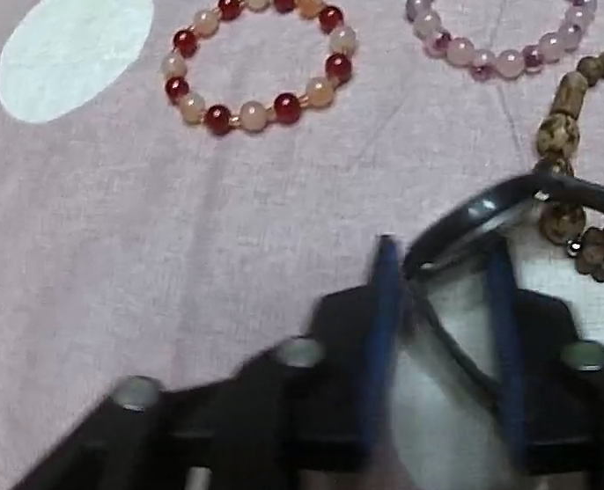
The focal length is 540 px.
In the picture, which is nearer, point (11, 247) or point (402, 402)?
point (402, 402)

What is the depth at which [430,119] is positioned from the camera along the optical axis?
14.3cm

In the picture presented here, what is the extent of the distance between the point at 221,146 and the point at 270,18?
0.157ft

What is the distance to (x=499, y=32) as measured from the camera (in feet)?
0.485

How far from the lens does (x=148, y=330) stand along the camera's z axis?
14.1 cm

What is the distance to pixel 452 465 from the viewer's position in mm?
116

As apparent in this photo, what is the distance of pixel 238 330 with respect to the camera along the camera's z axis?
0.448 feet

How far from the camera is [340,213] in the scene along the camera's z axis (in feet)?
0.461

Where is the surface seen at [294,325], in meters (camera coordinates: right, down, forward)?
(-0.002, 0.020, 0.134)

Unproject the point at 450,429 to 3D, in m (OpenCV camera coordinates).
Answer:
(0.032, 0.045, 0.119)

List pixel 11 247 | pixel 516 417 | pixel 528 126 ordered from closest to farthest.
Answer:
pixel 516 417, pixel 528 126, pixel 11 247

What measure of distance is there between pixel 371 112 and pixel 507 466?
10.1 centimetres

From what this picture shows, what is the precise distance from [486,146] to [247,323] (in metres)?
0.079

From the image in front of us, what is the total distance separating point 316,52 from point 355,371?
0.106 meters

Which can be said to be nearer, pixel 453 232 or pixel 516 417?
pixel 516 417

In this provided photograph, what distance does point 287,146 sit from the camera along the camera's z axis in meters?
0.149

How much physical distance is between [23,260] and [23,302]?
13 mm

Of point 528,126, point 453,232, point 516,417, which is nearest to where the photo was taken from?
point 516,417

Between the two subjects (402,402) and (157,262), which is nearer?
(402,402)

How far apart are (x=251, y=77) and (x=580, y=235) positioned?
4.13 inches

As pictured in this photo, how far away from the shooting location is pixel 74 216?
0.513 ft

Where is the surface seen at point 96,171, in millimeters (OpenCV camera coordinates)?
(-65, -19, 160)

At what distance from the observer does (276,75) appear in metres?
0.158
